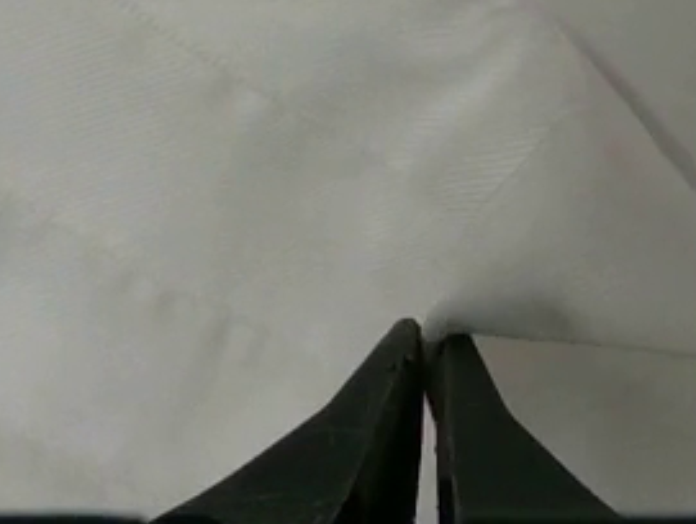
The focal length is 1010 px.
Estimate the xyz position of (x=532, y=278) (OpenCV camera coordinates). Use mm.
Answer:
(28, 3, 152)

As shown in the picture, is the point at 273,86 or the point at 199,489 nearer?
the point at 273,86

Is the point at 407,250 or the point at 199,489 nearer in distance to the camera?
the point at 407,250

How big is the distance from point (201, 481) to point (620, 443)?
0.073m

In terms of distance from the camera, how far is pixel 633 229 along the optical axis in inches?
6.02

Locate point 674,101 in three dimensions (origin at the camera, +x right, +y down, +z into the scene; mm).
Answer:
(61, -30, 182)

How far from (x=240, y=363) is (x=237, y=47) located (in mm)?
53

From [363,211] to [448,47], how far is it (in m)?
0.029

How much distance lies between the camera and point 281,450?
97 mm

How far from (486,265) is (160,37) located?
2.41 inches

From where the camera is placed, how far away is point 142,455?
0.180 m

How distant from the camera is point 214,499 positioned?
0.284ft

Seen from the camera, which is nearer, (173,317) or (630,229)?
(630,229)

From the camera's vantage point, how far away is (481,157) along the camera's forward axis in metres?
0.153

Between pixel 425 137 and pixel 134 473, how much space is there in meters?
0.078

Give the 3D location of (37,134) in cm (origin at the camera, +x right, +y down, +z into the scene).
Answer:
(-4.9, -2.0, 16.6)

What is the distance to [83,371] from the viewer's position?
0.581ft

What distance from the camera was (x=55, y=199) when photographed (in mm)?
169

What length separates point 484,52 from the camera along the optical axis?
0.151 meters

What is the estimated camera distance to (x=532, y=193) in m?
0.151

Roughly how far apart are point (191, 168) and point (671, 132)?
88 millimetres
